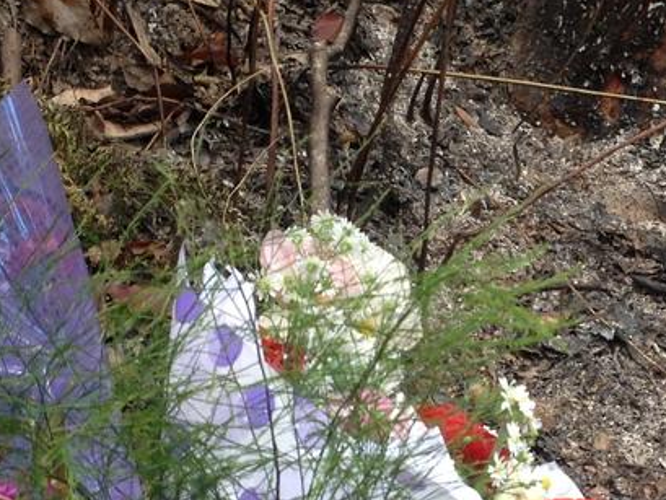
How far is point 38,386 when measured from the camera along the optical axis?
1.41 m

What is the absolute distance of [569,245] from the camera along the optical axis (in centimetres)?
289

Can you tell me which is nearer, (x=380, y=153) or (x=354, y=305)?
(x=354, y=305)

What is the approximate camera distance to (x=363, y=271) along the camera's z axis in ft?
5.39

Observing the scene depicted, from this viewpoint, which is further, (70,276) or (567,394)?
(567,394)

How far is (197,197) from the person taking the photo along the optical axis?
2.32 metres

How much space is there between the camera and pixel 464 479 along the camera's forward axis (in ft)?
5.34

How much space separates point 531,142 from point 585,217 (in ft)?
0.58

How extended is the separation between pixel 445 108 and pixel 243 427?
5.46 feet

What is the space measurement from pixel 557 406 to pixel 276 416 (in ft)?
3.95

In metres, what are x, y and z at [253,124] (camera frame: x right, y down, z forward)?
(-0.14, -0.22, 2.89)

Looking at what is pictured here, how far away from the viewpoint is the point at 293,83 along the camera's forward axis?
114 inches

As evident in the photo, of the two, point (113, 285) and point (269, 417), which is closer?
point (269, 417)

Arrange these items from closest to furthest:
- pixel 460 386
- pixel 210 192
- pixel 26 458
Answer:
1. pixel 26 458
2. pixel 460 386
3. pixel 210 192

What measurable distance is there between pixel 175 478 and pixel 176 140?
5.00ft

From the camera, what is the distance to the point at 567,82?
3018mm

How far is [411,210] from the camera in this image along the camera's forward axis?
2.79 m

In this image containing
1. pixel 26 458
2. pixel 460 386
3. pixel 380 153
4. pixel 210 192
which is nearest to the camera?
pixel 26 458

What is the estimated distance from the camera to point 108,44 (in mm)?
2943

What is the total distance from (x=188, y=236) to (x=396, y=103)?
4.73ft

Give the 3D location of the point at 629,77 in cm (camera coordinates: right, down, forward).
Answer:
(57, -33, 299)

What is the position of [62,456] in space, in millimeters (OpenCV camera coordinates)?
(-224, 174, 1371)

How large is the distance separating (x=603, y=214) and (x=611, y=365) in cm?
39
